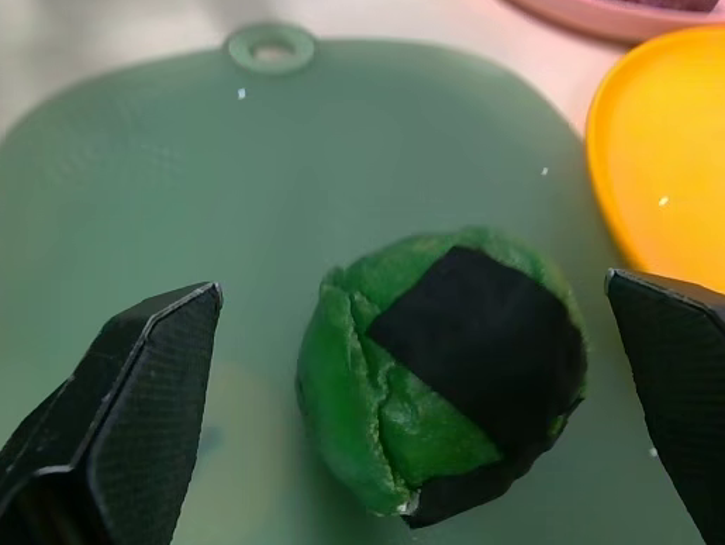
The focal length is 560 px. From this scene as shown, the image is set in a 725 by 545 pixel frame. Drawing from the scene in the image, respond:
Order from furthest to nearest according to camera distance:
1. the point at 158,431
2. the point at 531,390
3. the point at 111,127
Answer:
the point at 111,127 → the point at 531,390 → the point at 158,431

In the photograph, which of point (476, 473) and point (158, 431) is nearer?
point (158, 431)

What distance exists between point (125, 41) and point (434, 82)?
12.8 centimetres

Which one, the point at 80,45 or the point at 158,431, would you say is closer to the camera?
the point at 158,431

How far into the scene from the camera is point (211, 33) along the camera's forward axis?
23.2 centimetres

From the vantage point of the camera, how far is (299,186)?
0.607 feet

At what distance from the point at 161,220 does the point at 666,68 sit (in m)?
0.212

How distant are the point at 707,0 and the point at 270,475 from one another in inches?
10.65

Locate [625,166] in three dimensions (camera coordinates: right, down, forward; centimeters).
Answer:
(9.5, -3.8, 20.0)

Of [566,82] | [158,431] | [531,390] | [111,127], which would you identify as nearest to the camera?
[158,431]

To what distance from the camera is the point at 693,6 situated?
24.6 cm

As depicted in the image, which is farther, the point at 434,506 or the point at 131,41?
the point at 131,41

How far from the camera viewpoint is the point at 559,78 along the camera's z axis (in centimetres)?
23.5

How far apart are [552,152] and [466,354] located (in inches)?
5.12

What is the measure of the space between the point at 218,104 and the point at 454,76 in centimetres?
9.6

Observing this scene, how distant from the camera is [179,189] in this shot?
0.593 ft

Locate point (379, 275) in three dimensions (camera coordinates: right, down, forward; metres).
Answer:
(0.003, 0.000, 0.109)

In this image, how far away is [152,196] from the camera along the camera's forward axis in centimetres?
17.8

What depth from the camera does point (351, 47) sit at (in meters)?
0.233

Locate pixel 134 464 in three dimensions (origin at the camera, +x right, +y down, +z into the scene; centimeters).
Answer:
(-2.7, 2.2, 6.5)

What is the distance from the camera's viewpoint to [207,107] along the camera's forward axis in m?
0.204

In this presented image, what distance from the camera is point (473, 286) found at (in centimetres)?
10.6
